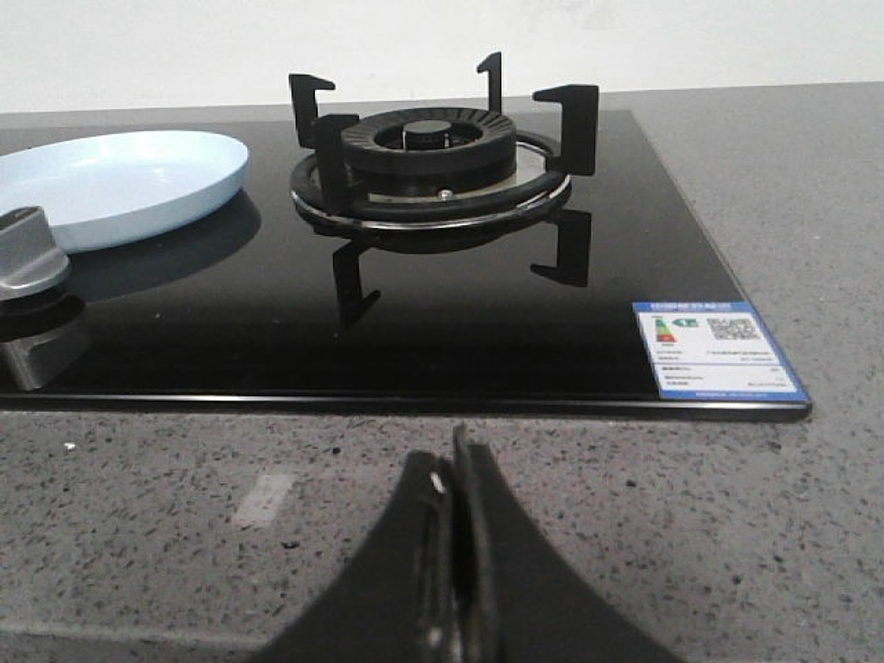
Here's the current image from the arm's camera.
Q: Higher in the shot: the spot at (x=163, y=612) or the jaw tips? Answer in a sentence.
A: The jaw tips are higher in the shot.
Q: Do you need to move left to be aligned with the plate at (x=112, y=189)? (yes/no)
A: yes
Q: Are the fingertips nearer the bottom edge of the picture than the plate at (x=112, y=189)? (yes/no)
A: Yes.
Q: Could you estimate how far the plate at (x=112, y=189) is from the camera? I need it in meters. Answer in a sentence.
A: The plate at (x=112, y=189) sits about 0.439 m away.
